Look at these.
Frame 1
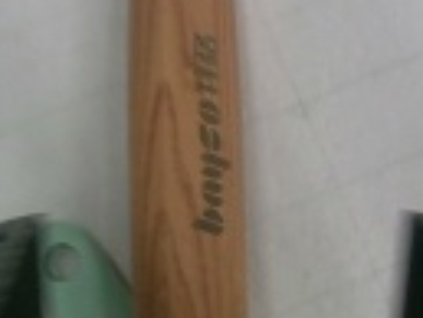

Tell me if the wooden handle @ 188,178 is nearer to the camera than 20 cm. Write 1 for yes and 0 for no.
1
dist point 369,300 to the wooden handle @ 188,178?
4.6 cm.
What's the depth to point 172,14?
13.8 cm.
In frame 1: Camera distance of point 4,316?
7.8 cm.
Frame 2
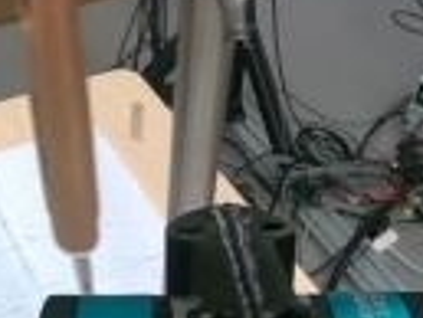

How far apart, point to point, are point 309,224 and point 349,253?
11.4 cm.
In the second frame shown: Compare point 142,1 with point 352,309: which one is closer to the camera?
Point 352,309.
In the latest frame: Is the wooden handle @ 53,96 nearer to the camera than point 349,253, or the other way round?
The wooden handle @ 53,96.
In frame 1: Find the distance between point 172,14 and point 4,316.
7.7 cm.
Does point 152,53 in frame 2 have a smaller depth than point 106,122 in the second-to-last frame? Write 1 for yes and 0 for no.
0
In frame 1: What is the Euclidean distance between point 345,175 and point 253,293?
3.1 cm.
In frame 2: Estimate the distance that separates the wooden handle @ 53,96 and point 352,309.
14.2 cm.
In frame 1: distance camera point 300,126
15.2 cm.
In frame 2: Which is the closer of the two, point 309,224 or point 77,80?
Point 77,80.
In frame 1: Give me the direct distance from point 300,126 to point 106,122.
4.0 cm.
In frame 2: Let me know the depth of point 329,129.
168.2 cm.
